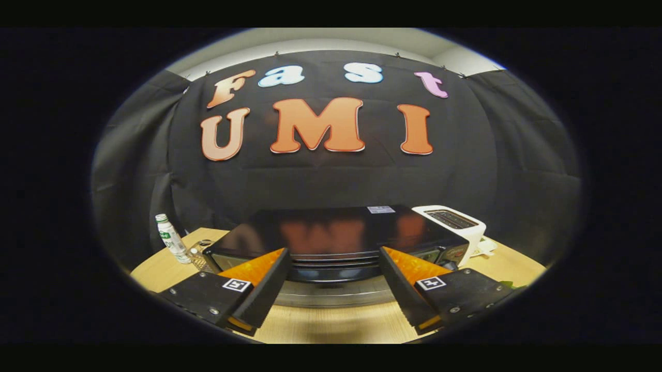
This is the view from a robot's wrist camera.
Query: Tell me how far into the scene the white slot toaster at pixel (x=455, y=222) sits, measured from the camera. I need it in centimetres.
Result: 35.1cm
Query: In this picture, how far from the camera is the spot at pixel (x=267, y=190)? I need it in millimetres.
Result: 707mm
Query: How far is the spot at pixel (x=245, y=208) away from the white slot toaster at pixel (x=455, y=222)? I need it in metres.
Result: 0.822m
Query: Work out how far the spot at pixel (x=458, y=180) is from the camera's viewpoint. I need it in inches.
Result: 28.1in
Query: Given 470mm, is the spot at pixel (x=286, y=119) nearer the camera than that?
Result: No
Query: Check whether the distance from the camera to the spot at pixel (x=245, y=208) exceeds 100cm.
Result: No
